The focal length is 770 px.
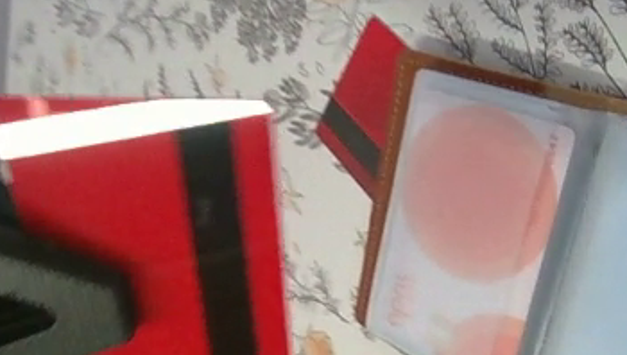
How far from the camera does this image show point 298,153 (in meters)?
0.325

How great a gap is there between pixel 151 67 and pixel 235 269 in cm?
29.2

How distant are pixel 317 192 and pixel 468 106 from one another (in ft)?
0.308

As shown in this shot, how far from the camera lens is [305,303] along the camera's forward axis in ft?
1.071

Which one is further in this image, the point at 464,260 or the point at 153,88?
the point at 153,88

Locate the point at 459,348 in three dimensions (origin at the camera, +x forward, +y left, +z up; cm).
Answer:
(24.7, -4.6, -5.5)

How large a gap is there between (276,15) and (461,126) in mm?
122

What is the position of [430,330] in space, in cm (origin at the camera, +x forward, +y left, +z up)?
(25.5, -3.8, -5.1)

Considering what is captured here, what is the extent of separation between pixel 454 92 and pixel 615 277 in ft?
0.243

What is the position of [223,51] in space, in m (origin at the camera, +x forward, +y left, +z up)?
(0.365, 0.043, 0.058)

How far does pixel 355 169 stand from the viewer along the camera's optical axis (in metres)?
0.300

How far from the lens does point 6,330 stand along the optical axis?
15.6 cm

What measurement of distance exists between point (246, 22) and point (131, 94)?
0.379 feet

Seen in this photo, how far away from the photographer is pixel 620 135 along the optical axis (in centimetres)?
20.6

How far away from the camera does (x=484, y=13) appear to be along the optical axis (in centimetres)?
25.2

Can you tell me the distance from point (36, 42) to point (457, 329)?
1.335 ft

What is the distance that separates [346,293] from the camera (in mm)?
307

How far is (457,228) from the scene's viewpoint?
244 mm

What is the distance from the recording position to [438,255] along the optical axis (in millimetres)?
251
